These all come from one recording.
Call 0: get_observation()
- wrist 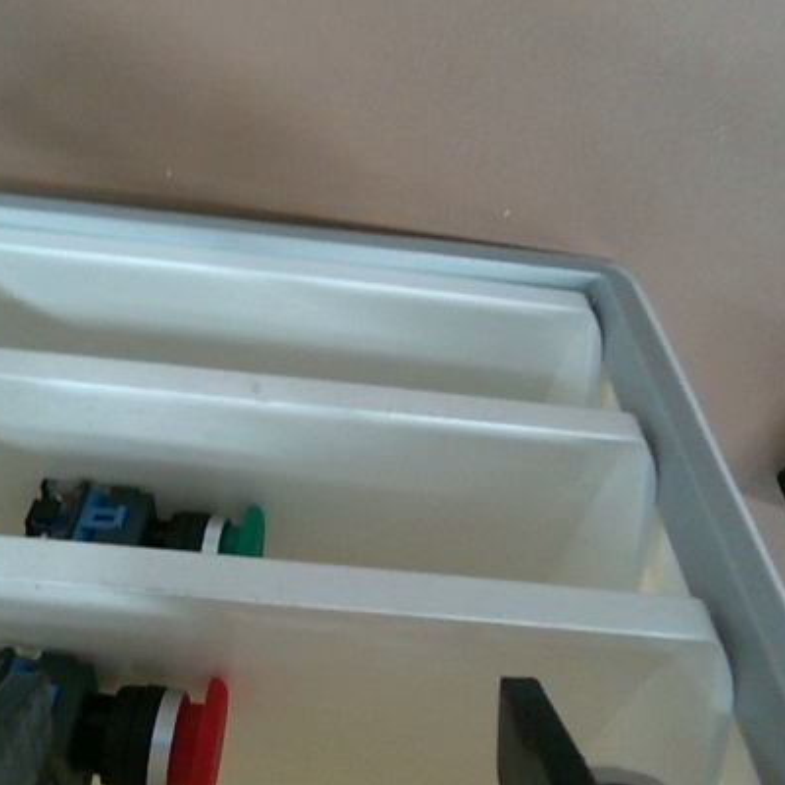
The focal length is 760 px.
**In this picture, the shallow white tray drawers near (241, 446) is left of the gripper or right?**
Left

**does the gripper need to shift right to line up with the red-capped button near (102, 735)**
No

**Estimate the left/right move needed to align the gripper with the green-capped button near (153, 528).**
48 mm left

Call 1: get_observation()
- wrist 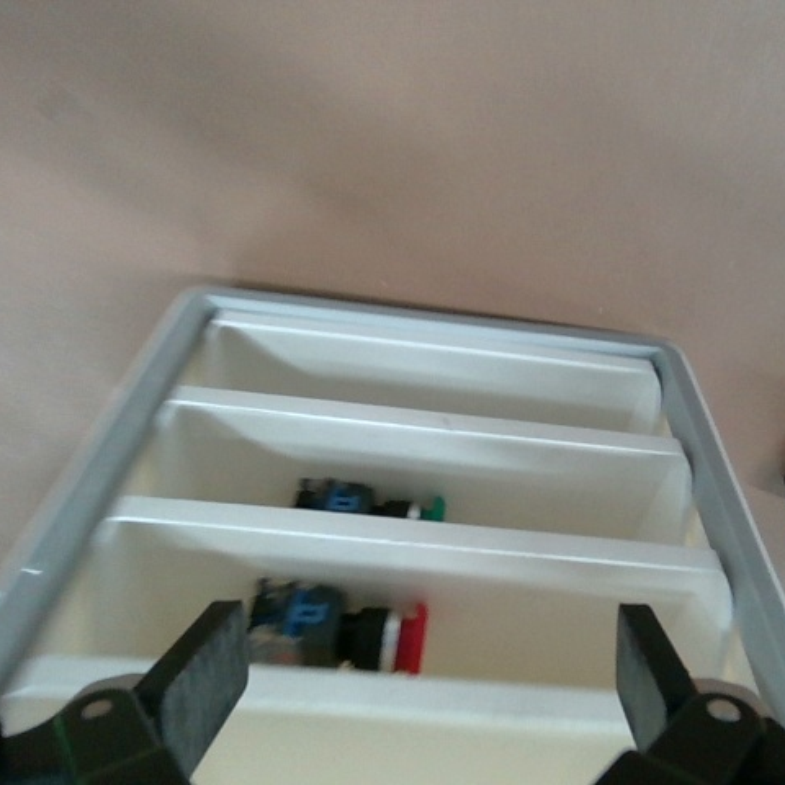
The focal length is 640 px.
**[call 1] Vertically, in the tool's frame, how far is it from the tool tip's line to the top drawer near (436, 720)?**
48 mm down

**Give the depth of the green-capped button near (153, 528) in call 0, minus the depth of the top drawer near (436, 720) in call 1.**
50 mm

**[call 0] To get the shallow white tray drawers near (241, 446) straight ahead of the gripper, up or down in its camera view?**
Up

